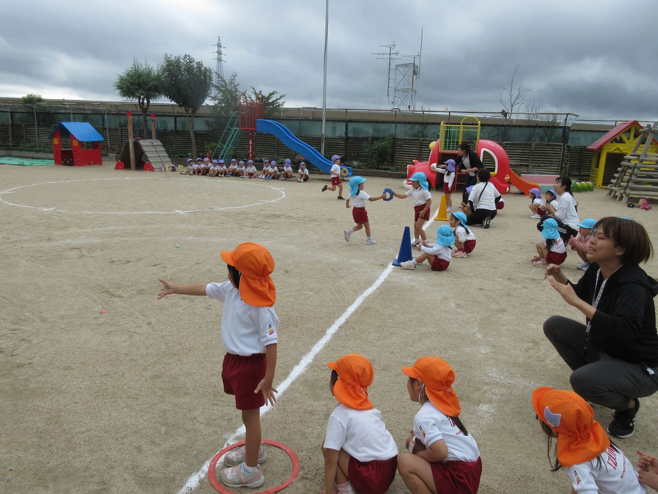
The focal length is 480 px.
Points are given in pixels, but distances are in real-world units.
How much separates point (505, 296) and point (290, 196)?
10.0m

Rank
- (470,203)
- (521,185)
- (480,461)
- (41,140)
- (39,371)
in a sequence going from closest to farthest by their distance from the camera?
(480,461)
(39,371)
(470,203)
(521,185)
(41,140)

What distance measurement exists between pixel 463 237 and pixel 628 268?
201 inches

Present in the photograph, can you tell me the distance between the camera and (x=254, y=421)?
2.99 metres

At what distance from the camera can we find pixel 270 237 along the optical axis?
30.8ft

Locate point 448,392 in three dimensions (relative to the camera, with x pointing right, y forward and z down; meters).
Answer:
(0.69, 2.82, 0.85)

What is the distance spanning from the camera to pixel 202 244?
28.4 feet

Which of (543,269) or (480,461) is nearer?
(480,461)

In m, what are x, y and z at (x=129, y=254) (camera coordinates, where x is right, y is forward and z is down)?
(-3.27, 7.94, 0.12)

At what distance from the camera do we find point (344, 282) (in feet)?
22.5

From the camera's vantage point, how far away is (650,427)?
12.1ft

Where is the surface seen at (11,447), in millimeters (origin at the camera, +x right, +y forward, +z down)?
(-2134, 3256, 1346)

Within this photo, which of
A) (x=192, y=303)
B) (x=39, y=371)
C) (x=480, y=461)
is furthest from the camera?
(x=192, y=303)

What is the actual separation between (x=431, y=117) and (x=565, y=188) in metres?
19.1

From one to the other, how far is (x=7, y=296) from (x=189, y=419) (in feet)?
12.3

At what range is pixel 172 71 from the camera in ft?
86.5

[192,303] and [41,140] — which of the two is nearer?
[192,303]

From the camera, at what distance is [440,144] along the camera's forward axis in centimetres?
1823

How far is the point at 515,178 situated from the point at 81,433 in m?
17.2

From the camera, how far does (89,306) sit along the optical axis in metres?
5.77

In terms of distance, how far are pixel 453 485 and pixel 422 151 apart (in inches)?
890

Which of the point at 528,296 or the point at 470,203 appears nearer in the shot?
the point at 528,296

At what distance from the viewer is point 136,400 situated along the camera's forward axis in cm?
385
